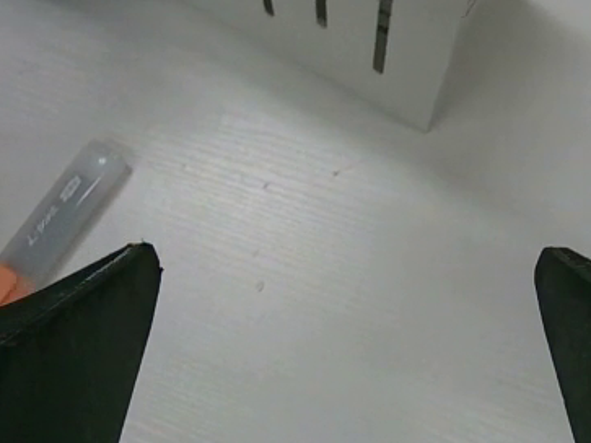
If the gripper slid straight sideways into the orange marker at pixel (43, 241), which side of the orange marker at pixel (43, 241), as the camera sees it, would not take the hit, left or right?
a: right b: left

b

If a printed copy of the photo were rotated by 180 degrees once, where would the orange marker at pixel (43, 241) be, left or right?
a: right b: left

a

